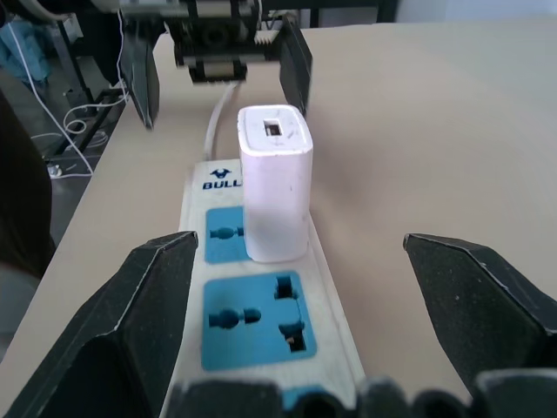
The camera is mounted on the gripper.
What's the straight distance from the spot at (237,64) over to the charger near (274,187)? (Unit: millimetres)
144
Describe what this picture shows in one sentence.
A white USB charger is plugged into a power strip on a table, with the dark fingers of one gripper in the foreground and another gripper just behind the charger.
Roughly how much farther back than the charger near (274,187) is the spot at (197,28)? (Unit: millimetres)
80
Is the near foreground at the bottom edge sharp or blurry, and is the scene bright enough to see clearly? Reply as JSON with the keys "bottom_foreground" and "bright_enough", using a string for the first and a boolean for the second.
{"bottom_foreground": "blurry", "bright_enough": true}
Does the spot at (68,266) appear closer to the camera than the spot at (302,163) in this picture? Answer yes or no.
No
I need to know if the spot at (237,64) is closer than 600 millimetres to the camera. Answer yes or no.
Yes
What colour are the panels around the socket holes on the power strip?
Blue
